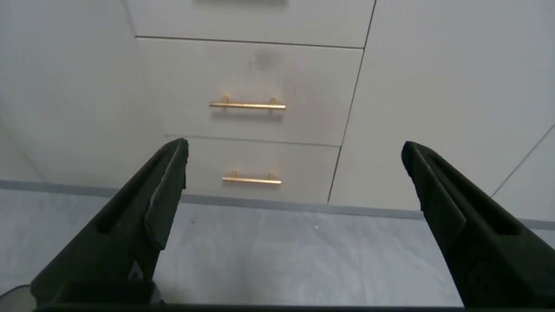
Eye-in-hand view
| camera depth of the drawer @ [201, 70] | 21.1 in |
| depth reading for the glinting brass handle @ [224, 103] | 22.7 in |
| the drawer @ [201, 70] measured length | 15.6 in |
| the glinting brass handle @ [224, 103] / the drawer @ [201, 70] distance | 3.0 in |
